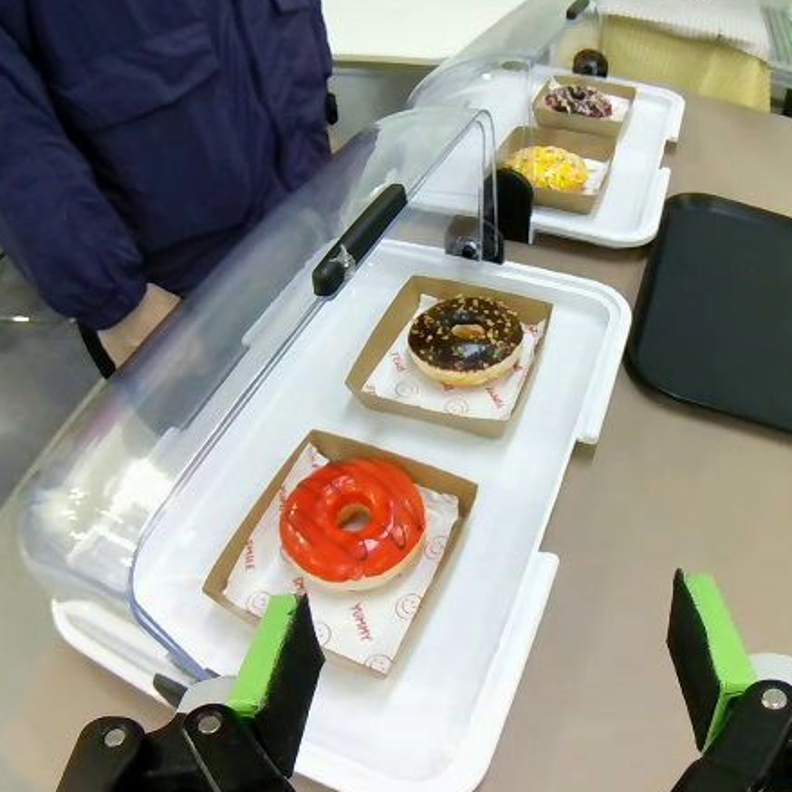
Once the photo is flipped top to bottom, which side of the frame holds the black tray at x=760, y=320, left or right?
Right.

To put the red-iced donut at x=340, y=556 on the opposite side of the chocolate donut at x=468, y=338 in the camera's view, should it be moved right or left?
Right.

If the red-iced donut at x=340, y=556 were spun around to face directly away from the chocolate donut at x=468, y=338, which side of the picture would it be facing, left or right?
Left.

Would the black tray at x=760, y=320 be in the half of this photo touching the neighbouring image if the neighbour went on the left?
No.

